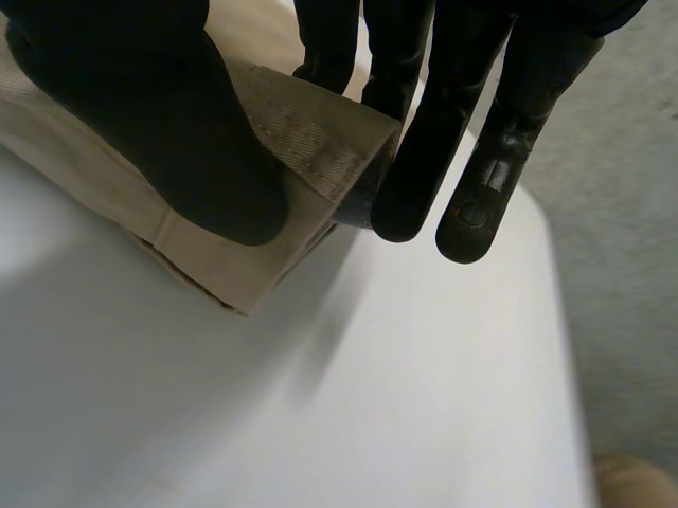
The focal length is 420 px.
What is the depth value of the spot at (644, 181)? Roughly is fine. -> Estimated at 24 in.
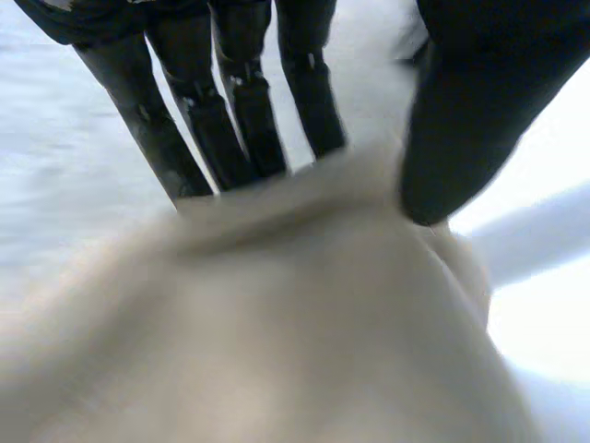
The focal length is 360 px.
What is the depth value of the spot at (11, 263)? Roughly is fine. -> Estimated at 23 in.
